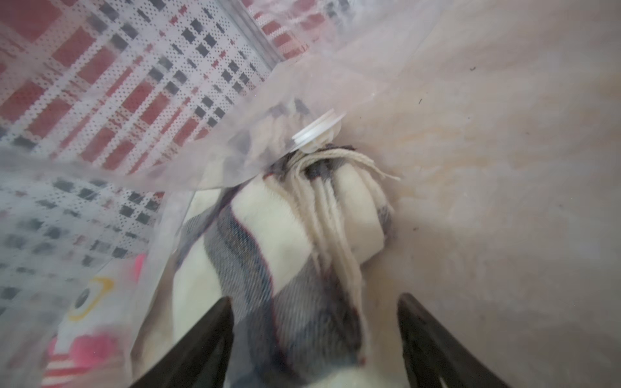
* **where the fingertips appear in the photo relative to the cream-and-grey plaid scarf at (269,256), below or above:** Below.
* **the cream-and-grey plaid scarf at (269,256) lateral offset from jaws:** Left by 0.027m.
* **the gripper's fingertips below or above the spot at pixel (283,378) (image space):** Above.
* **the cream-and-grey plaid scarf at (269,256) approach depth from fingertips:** 0.041m.
